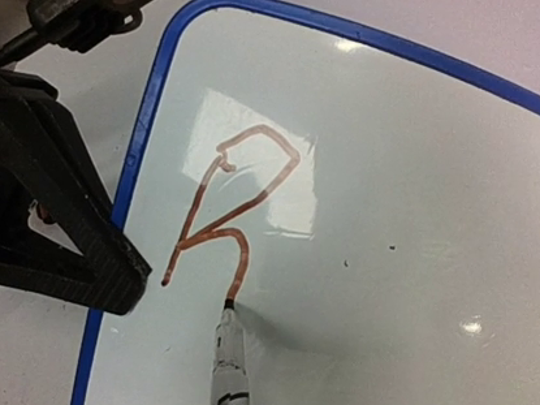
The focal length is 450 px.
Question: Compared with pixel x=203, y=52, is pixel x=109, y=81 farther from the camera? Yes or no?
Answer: Yes.

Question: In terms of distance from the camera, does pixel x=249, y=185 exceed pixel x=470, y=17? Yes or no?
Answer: No.

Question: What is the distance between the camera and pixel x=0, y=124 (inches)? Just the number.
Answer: 4.6

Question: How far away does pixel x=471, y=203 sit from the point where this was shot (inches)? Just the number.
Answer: 4.9

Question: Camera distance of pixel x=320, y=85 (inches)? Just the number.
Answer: 5.0

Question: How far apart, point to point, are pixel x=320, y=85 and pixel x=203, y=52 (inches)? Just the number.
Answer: 1.4

